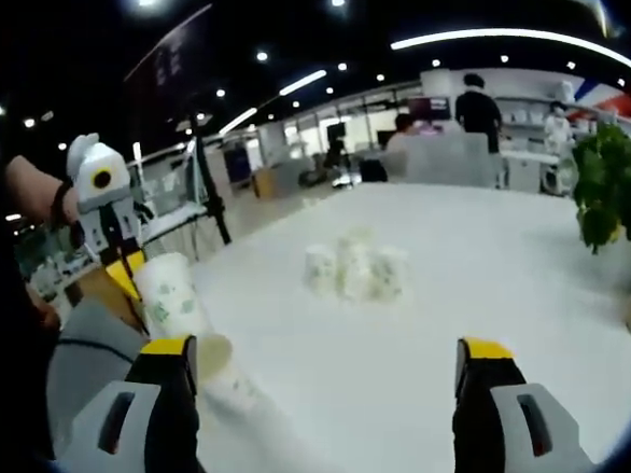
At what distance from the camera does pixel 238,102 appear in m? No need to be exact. 4.3
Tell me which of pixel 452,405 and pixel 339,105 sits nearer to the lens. pixel 452,405
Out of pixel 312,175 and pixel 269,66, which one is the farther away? pixel 312,175
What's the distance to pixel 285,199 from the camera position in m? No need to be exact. 5.0
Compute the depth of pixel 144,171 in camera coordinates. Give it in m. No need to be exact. 4.2
